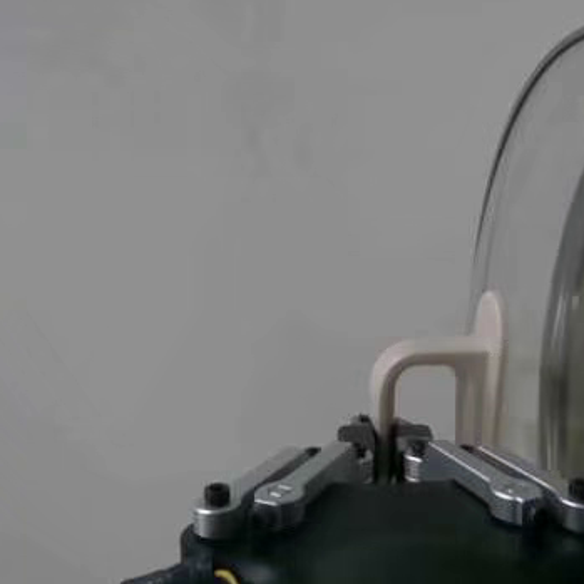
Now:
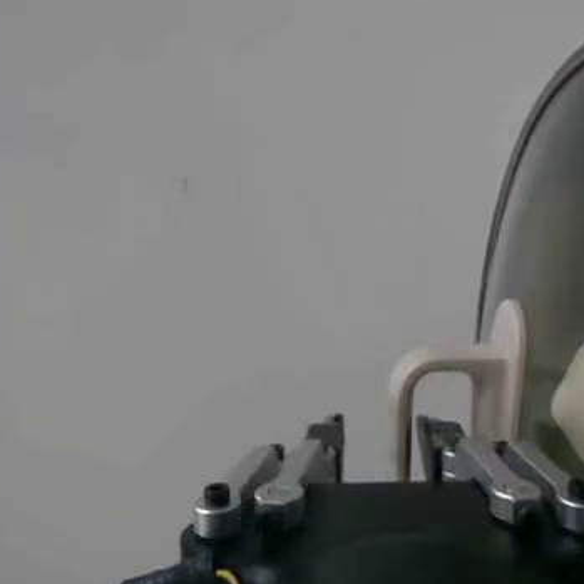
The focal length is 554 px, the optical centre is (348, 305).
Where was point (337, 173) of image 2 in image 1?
[405, 133]
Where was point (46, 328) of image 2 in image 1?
[108, 273]
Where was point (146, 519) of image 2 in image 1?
[195, 465]
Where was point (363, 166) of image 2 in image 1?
[432, 128]
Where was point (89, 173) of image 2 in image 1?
[158, 121]
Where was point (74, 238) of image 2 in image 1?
[140, 185]
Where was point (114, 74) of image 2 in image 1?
[188, 23]
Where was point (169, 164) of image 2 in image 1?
[238, 117]
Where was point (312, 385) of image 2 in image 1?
[365, 345]
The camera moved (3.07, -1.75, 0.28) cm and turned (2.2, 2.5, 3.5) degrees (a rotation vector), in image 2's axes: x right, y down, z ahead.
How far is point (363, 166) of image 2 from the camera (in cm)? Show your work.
In image 1: (432, 128)
Lens distortion: small
With the camera's turn undone = (432, 128) rotated by (-2.2, -2.5, -3.5) degrees = (397, 148)
Parallax in x = 397 - 363 = 34 px
Pixels from centre = 397 - 348 = 49 px
Depth = (focal length * move right - pixels from centre * move ahead) / parallax = (554 * 3.07 - 49 * 0.28) / 34 = (1700.78 - 13.72) / 34 = 1687.06 / 34 = 49.6 cm
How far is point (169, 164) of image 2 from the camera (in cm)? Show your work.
In image 1: (238, 117)
Lens distortion: small
With the camera's turn undone = (238, 117) rotated by (-2.2, -2.5, -3.5) degrees = (203, 146)
Parallax in x = 203 - 169 = 34 px
Pixels from centre = 203 - 348 = -145 px
Depth = (focal length * move right - pixels from centre * move ahead) / parallax = (554 * 3.07 - (-145) * 0.28) / 34 = (1700.78 - (-40.6)) / 34 = 1741.38 / 34 = 51.2 cm
